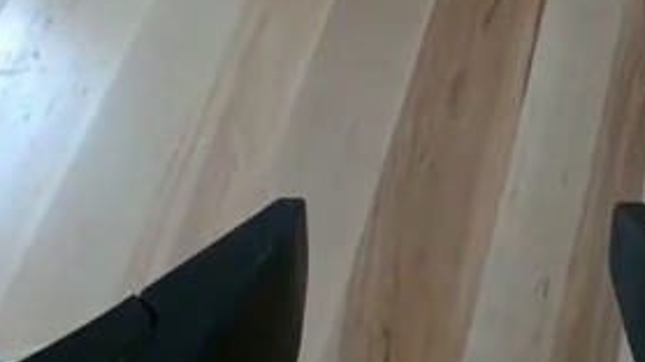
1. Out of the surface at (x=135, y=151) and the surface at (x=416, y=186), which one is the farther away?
The surface at (x=135, y=151).
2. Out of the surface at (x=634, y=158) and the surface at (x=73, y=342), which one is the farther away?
The surface at (x=634, y=158).
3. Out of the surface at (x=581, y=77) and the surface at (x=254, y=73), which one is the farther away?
The surface at (x=254, y=73).
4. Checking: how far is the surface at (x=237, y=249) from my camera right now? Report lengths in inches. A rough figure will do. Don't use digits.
Four inches.
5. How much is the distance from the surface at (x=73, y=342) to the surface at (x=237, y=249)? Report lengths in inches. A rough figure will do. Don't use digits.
One inch.
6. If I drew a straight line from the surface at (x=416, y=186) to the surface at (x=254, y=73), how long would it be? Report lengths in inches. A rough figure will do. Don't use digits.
Four inches.
